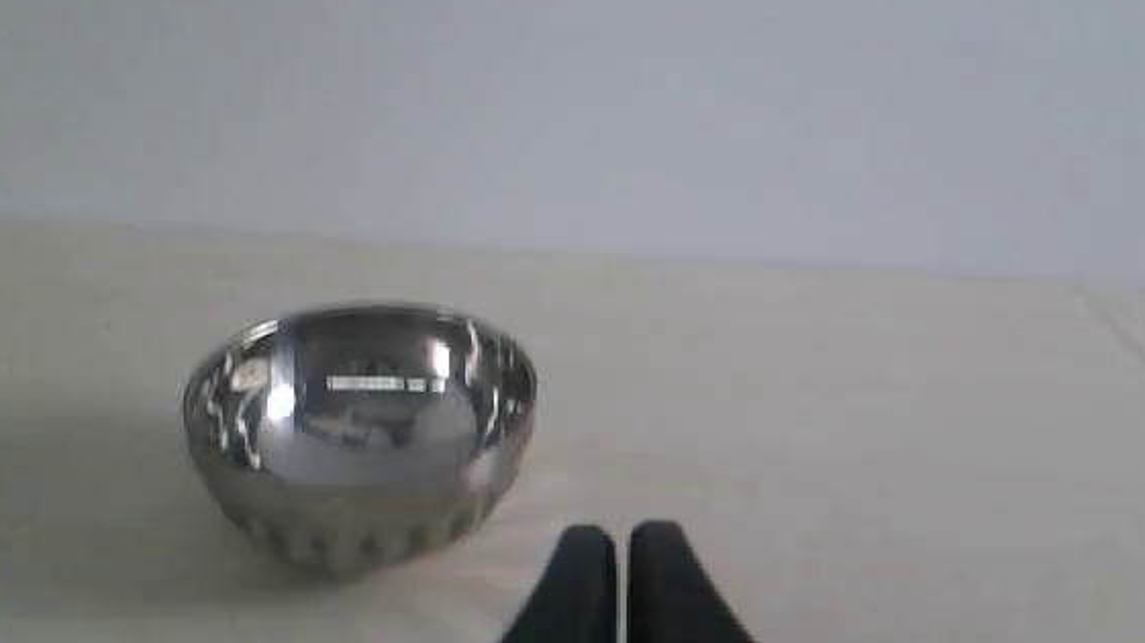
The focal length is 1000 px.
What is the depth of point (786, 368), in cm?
57.6
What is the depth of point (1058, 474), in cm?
50.6
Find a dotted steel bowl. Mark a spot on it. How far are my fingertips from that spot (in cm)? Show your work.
Where the fingertips would meet: pixel (625, 593), depth: about 12.0 cm
Dotted steel bowl: pixel (362, 431), depth: about 45.7 cm
Forward = object depth - fingertip depth = 45.7 - 12.0 = 33.7 cm
Right of the fingertips: about -12.1 cm
Down from the fingertips: about 1.6 cm
Straight-line distance = sqrt(forward^2 + right^2 + down^2) = sqrt(33.7^2 + (-12.1)^2 + 1.6^2) = 35.8 cm
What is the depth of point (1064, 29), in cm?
62.5
